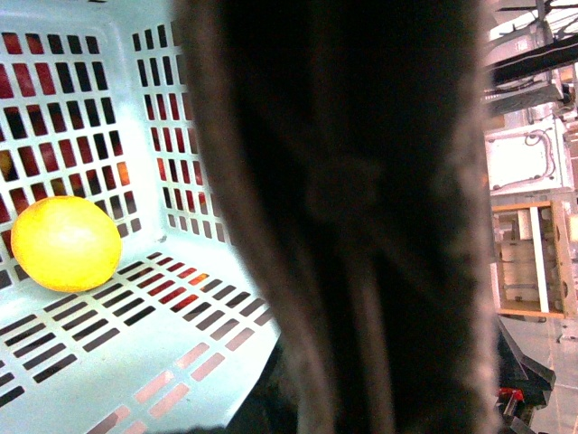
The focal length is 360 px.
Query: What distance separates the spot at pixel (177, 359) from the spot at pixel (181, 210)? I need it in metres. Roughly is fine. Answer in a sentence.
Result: The spot at pixel (177, 359) and the spot at pixel (181, 210) are 0.15 m apart.
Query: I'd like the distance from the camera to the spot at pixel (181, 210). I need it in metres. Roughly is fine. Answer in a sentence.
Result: The range from the camera to the spot at pixel (181, 210) is 0.34 m.
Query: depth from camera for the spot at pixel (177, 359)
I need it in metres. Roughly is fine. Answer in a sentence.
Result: The estimated depth of the spot at pixel (177, 359) from the camera is 0.23 m.
